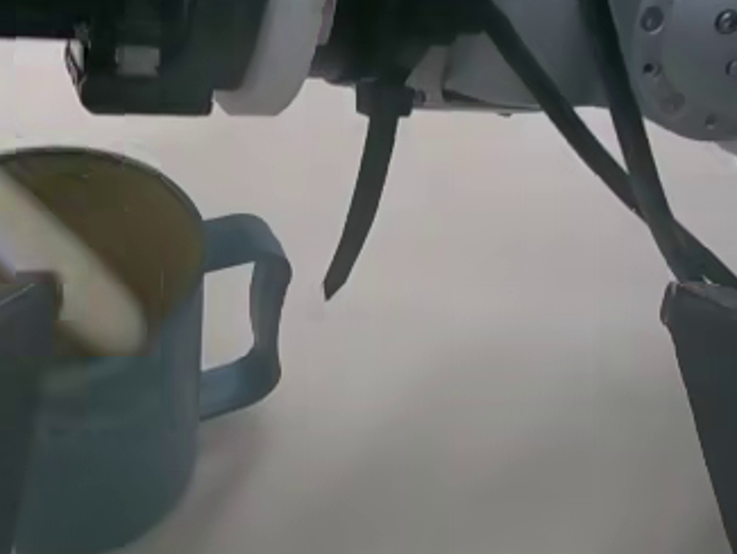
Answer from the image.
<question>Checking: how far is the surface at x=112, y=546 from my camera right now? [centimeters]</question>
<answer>26.4 centimetres</answer>
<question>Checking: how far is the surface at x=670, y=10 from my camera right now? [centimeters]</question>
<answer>20.7 centimetres</answer>
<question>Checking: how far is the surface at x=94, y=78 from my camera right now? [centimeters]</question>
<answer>17.2 centimetres</answer>
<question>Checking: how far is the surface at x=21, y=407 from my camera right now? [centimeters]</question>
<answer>8.4 centimetres</answer>
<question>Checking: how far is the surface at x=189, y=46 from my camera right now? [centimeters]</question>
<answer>17.2 centimetres</answer>
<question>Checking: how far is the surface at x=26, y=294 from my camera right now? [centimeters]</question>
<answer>8.6 centimetres</answer>
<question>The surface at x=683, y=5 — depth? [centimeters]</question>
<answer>20.6 centimetres</answer>
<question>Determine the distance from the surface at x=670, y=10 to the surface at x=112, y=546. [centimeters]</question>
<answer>21.0 centimetres</answer>
